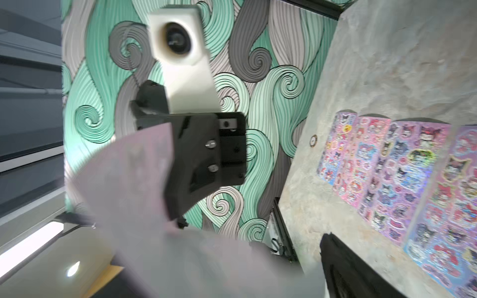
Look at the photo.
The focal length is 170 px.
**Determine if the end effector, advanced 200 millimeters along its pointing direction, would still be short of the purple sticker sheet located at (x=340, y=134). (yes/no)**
Yes.

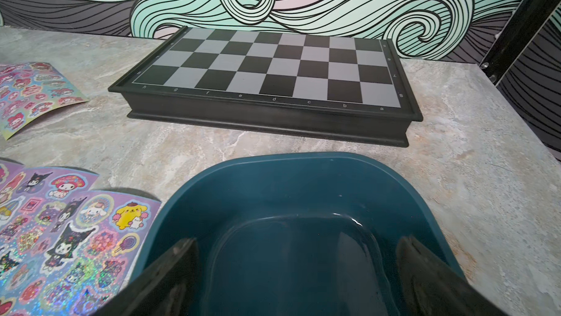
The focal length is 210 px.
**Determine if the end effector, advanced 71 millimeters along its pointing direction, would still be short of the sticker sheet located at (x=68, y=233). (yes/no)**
No.

